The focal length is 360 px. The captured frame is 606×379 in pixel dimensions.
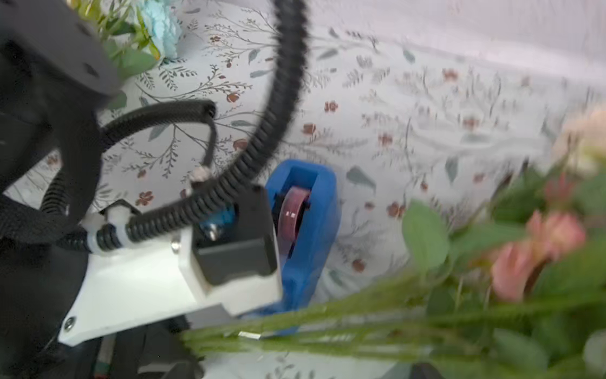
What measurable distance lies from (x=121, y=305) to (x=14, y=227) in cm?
4.7

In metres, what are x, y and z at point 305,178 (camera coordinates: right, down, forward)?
(0.002, -0.009, 0.292)

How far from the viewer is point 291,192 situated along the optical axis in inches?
10.71

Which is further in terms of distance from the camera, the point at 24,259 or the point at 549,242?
the point at 549,242

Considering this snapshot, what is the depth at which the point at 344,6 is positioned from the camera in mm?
504

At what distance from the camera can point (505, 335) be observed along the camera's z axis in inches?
8.21

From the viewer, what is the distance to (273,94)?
102mm

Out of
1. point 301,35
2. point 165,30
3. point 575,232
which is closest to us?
point 301,35

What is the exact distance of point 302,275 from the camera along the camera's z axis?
0.257 m

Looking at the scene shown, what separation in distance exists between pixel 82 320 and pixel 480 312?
0.206 meters

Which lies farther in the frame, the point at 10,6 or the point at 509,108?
the point at 509,108

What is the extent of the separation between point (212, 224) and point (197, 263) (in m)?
0.016

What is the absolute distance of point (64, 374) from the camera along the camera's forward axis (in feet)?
0.473

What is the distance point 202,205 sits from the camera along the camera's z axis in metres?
0.125

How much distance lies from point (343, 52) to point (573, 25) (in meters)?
0.257

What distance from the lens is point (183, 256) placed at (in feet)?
0.460

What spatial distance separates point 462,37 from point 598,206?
297mm

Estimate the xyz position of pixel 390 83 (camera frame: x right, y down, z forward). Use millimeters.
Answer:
(103, -116, 422)

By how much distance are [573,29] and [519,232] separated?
12.08 inches

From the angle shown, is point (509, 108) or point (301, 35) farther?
point (509, 108)

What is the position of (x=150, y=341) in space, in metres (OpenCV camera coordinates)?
(-0.074, 0.069, 0.179)

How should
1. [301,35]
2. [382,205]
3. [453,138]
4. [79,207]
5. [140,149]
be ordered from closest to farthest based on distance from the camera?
[301,35] < [79,207] < [382,205] < [453,138] < [140,149]

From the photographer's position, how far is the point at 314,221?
0.882ft
